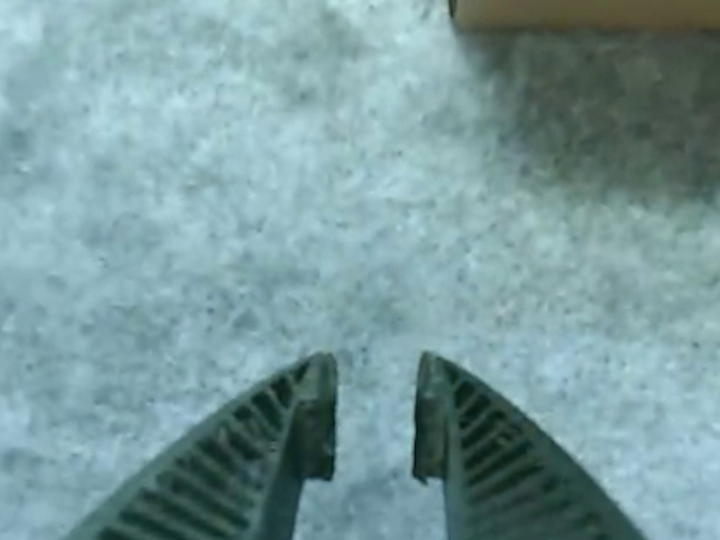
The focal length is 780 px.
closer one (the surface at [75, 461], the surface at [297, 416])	surface at [297, 416]
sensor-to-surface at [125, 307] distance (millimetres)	143
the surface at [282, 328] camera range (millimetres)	140
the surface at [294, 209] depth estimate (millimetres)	143
